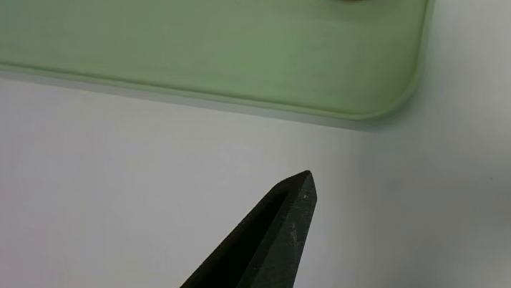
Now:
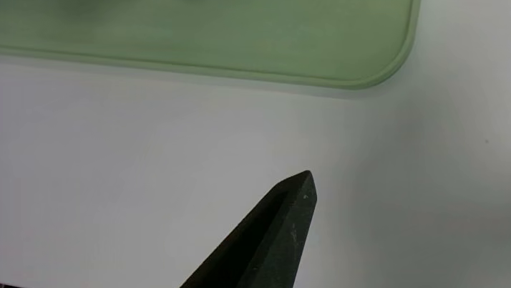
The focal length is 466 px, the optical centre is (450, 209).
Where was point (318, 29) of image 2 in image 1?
[324, 59]
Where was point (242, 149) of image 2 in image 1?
[249, 175]
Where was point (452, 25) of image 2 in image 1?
[458, 60]
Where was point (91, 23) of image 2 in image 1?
[97, 42]
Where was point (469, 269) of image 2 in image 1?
out of view
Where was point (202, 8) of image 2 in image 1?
[208, 31]
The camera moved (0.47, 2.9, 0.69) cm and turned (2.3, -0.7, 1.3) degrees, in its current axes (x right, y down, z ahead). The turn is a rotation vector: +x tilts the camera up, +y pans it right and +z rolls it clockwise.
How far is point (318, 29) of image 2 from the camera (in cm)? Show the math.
Match in image 1: (324, 59)
Lens distortion: small
With the camera's turn undone = (324, 59) rotated by (-2.3, 0.7, -1.3) degrees = (328, 83)
Disparity in y = 83 − 29 = 54 px
Pixels from centre = 83 − 209 = -126 px
Depth = (focal length × move down − pixels from centre × move ahead) ÷ disparity = (466 × 2.9 − (-126) × 0.69) ÷ 54 = (1351.4 − (-86.94)) ÷ 54 = 1438.34 ÷ 54 = 26.6 cm
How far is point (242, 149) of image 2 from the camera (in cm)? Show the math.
Match in image 1: (249, 175)
Lens distortion: small
With the camera's turn undone = (249, 175) rotated by (-2.3, 0.7, -1.3) degrees = (256, 198)
Disparity in y = 198 − 149 = 49 px
Pixels from centre = 198 − 209 = -11 px
Depth = (focal length × move down − pixels from centre × move ahead) ÷ disparity = (466 × 2.9 − (-11) × 0.69) ÷ 49 = (1351.4 − (-7.59)) ÷ 49 = 1358.99 ÷ 49 = 27.7 cm
